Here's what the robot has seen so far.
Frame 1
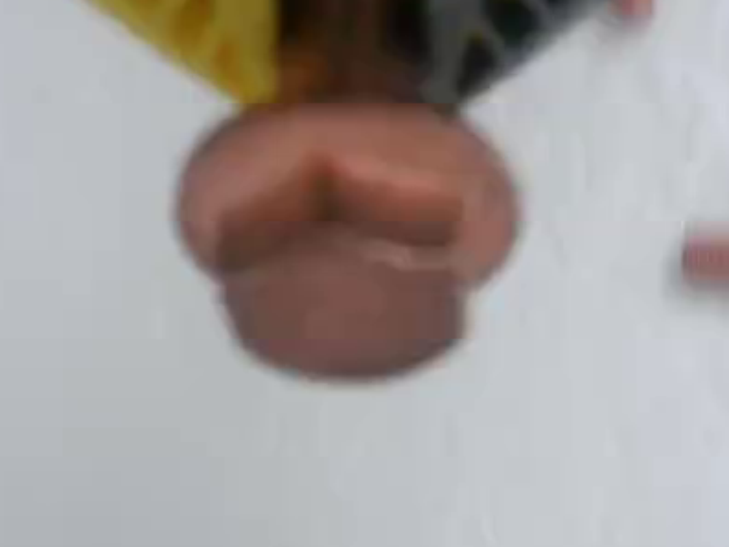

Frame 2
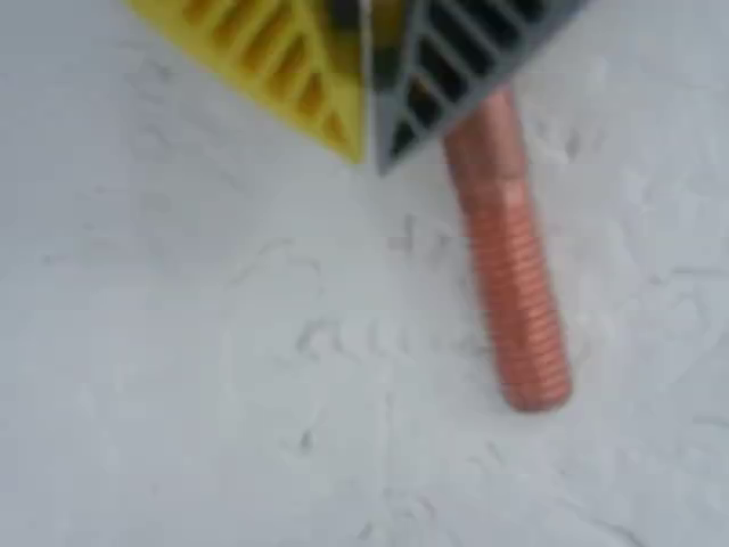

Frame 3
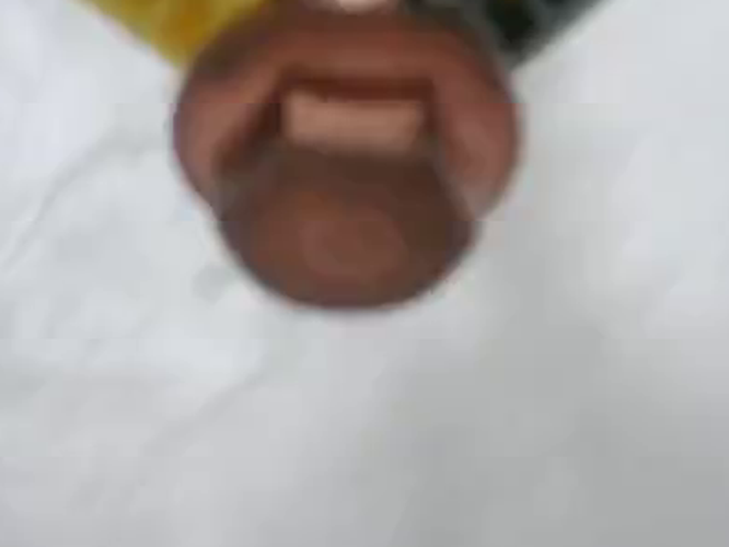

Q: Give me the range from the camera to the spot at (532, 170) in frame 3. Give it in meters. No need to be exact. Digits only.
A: 0.15
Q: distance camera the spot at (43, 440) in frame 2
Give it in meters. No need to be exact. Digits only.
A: 0.14
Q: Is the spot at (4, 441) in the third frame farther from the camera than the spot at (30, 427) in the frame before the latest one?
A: yes
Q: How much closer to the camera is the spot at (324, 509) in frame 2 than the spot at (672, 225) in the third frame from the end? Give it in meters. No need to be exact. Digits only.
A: 0.19
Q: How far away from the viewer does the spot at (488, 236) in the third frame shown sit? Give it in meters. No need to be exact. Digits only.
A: 0.15
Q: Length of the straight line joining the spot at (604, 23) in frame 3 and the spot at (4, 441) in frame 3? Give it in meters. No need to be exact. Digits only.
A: 0.13
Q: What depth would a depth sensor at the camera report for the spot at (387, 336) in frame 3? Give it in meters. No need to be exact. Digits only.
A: 0.16
